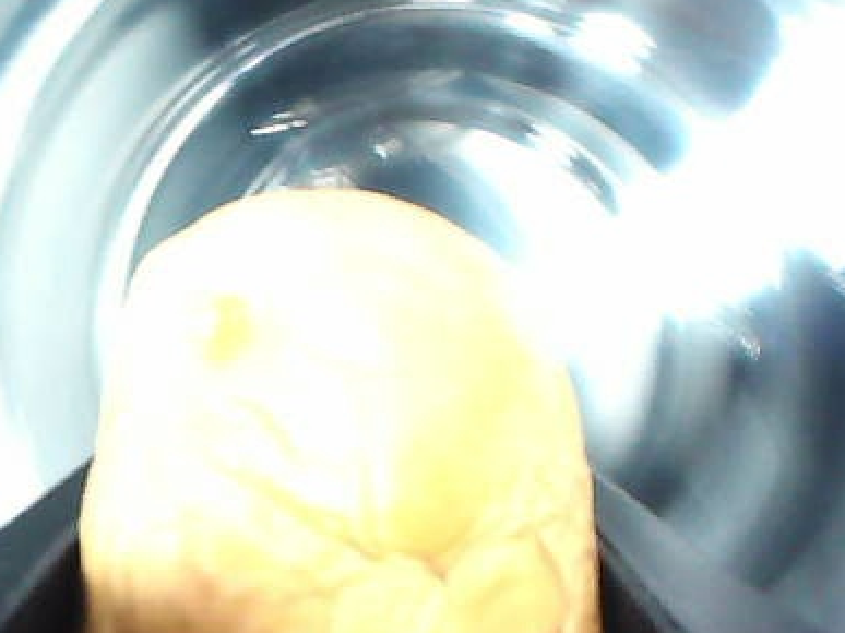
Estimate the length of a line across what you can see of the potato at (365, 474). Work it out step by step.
True span ≈ 5.0 cm
Endpoints: (88, 474), (590, 474)
Span in the image = 590 - 88 = 502 px
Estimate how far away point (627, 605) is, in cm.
8.6
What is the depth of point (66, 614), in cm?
9.2
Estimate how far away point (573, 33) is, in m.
0.29
